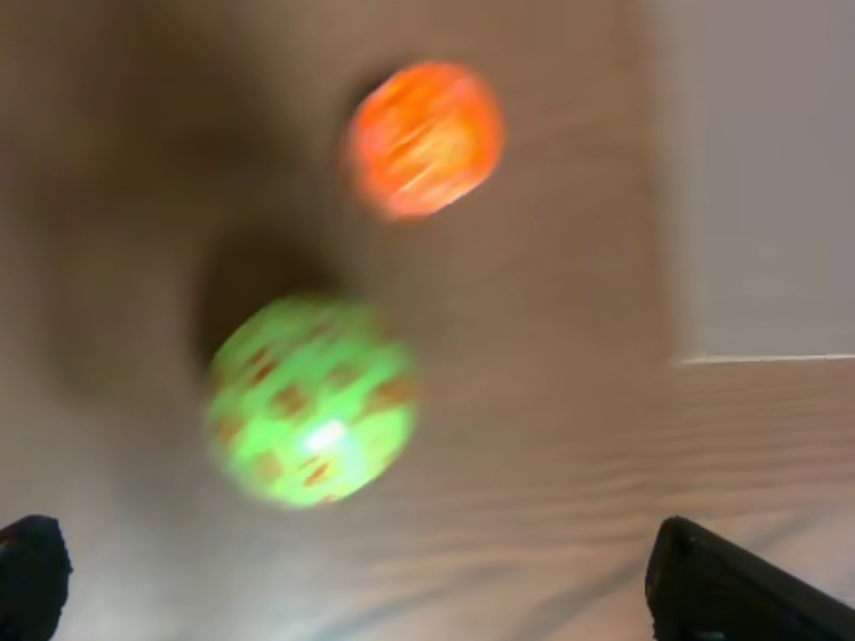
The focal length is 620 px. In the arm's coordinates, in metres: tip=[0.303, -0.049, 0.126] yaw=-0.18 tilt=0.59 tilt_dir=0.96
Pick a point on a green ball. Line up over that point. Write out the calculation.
Green ball: at (311, 401)
Going straight down, the gripper lands at: (265, 475)
Gap right in the image ~ 0.011 m
Gap up in the image ~ 0.020 m
Image right, in the arm's axes = (cos(yaw), sin(yaw)) = (cos(-0.18), sin(-0.18)) = (0.984, -0.179)
Image up, in the arm's axes = (-sin(yaw), cos(yaw)) = (0.179, 0.984)
Move = gap right * image right + gap up * image up = 0.011 * (0.984, -0.179) + 0.020 * (0.179, 0.984) = (0.014, 0.018) m
Target = tip + move = (0.303, -0.049) + (0.014, 0.018) = (0.317, -0.031) m
Distance to move = sqrt(0.014**2 + 0.018**2) = 0.023 m
Lined up before the move (within 0.02 m)? 0.023 >= 0.02, so no
